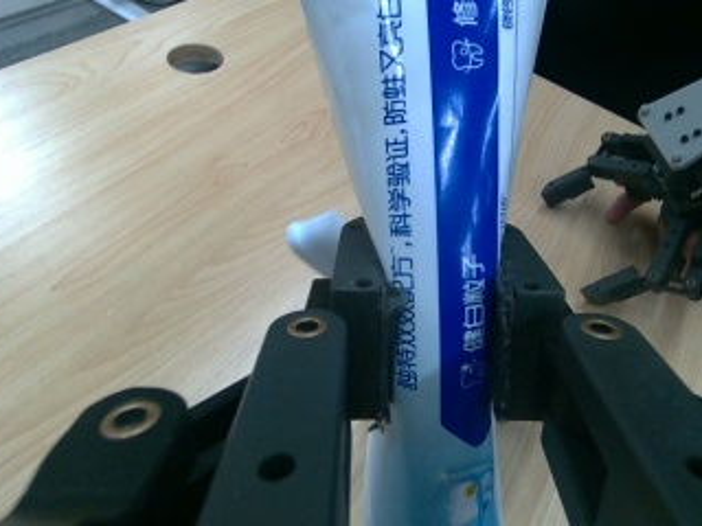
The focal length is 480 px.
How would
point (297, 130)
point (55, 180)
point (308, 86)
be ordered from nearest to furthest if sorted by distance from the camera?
point (55, 180)
point (297, 130)
point (308, 86)

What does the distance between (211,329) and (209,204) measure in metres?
0.102

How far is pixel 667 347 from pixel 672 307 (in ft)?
0.126

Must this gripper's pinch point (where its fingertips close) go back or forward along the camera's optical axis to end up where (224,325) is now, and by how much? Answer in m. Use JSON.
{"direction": "forward", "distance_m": 0.188}

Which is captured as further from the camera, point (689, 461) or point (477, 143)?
point (477, 143)

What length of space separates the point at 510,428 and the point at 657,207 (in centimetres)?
27.0

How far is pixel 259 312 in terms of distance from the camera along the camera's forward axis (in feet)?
1.001

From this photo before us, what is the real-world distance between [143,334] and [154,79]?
0.820 feet

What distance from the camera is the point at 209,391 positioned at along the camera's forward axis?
0.273 metres

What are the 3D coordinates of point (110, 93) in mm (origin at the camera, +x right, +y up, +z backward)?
(-197, 141, -413)

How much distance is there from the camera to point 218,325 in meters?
0.297

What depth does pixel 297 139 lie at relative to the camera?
405mm

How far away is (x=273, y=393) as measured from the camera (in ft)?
0.207

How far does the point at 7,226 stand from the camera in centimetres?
32.6

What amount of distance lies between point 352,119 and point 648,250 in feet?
1.248

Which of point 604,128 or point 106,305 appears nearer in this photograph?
point 106,305

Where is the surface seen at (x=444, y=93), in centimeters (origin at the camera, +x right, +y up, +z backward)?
(1.5, 2.8, -7.7)

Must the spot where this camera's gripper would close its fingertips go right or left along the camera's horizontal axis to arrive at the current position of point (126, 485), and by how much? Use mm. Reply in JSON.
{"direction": "left", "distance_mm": 44}

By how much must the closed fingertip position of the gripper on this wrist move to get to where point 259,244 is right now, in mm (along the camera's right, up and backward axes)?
(-83, 15, -227)

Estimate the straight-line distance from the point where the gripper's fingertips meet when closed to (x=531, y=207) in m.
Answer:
0.310

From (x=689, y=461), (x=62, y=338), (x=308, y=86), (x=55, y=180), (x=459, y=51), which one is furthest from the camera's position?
(x=308, y=86)

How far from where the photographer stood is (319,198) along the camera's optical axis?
1.206 feet

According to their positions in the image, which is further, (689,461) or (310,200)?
(310,200)

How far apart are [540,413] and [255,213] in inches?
11.56

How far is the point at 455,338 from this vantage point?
0.288ft

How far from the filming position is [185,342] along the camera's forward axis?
0.948 feet

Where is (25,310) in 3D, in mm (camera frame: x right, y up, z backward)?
(-187, -27, -292)
